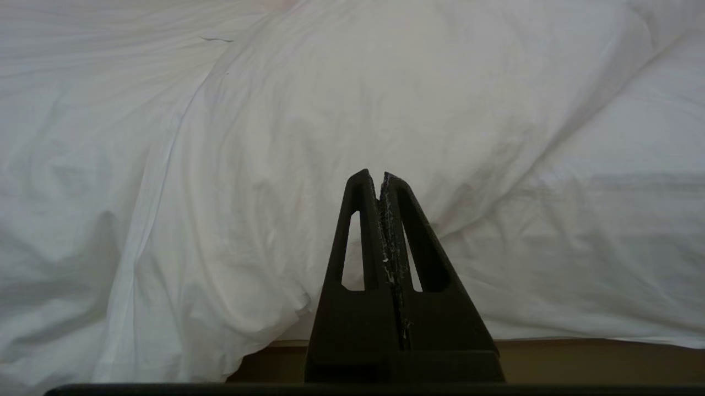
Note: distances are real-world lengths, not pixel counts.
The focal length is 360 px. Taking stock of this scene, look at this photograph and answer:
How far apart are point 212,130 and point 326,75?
0.114 metres

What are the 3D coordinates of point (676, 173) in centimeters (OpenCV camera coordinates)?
(30.8, -2.6, 34.1)

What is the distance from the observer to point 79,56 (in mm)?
489

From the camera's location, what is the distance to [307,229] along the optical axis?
0.287 m

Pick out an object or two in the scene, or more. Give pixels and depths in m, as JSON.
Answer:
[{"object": "overhanging duvet", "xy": [275, 165], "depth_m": 0.291}]

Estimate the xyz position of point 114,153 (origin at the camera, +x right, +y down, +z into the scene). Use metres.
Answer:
(-0.230, -0.046, 0.338)

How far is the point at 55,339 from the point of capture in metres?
0.279

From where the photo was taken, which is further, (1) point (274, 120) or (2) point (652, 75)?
(2) point (652, 75)

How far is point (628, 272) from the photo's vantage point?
13.84 inches

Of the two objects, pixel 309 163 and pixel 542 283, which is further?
pixel 542 283

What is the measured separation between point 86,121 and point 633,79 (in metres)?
0.598

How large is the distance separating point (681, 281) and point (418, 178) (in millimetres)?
291

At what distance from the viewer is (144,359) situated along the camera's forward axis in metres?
0.266

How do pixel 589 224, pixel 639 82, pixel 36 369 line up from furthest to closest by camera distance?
pixel 639 82, pixel 589 224, pixel 36 369

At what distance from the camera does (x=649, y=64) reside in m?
0.430

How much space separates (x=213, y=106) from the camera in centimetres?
32.8

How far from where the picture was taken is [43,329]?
270 mm

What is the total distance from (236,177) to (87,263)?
160 millimetres
